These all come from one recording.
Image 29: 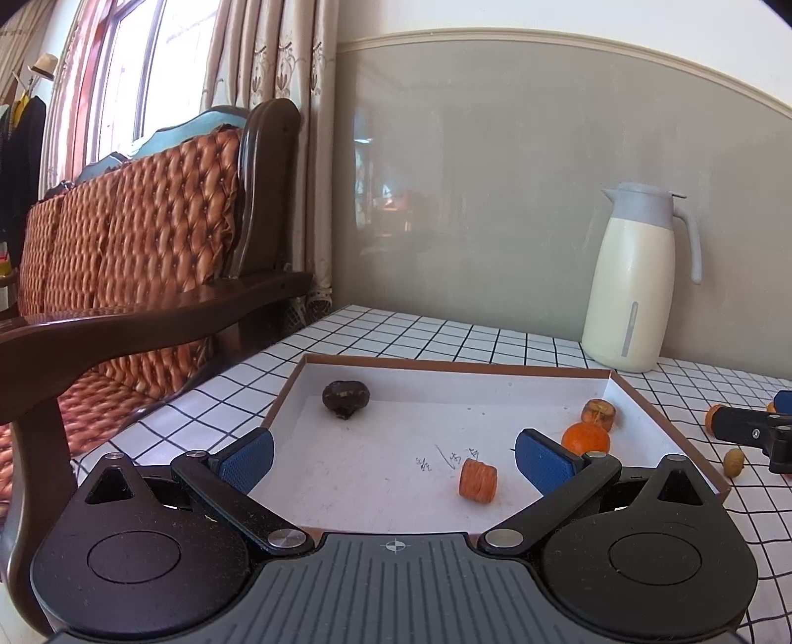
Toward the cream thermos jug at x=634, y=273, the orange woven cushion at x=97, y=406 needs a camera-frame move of 92 cm right, 22 cm up and 12 cm back.
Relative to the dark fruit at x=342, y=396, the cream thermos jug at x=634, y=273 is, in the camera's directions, 37 cm right, 14 cm up and 11 cm forward.
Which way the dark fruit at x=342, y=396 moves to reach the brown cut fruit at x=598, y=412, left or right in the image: right.
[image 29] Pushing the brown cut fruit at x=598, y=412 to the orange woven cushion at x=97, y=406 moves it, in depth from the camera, farther
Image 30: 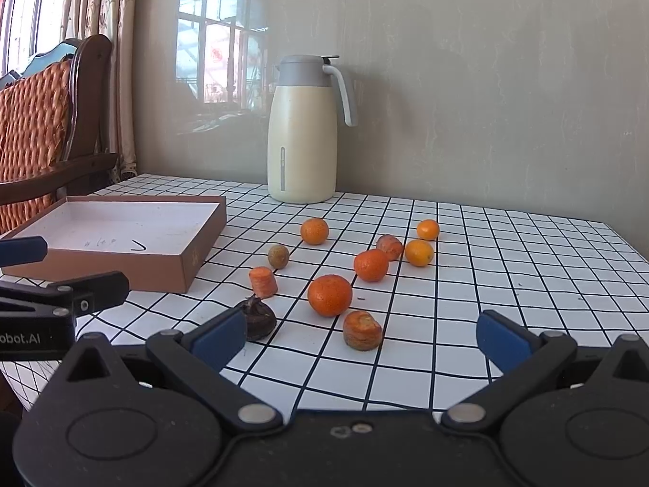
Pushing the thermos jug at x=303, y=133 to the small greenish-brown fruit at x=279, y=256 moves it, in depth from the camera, closer
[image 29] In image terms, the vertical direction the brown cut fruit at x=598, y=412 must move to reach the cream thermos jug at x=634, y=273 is up.
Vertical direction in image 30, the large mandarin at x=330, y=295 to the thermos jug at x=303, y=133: up.
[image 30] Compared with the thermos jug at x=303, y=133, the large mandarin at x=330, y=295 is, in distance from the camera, closer.
